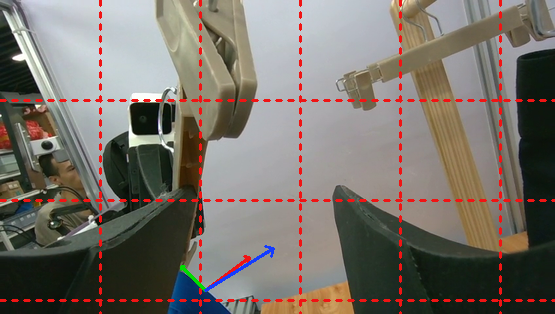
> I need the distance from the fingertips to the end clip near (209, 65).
8 cm.
